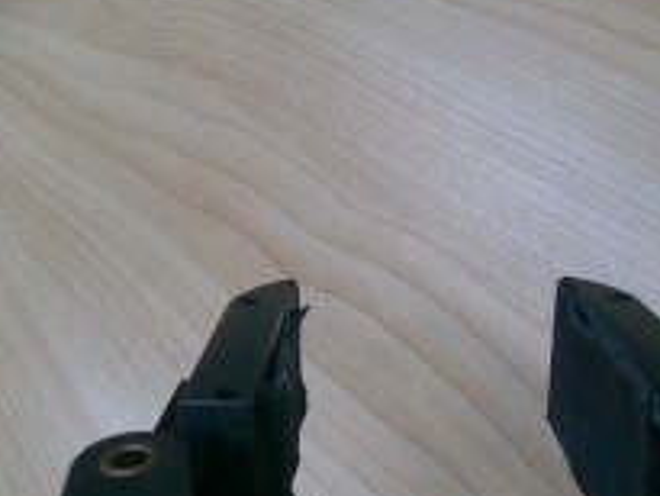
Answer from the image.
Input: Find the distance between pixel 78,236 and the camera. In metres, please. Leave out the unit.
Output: 0.243
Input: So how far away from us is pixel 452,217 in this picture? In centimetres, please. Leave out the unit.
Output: 19.5
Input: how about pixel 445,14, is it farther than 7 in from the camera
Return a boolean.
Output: true
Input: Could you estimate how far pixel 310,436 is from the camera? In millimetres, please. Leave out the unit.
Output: 178
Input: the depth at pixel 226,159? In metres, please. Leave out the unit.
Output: 0.237
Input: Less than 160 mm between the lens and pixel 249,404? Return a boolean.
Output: true
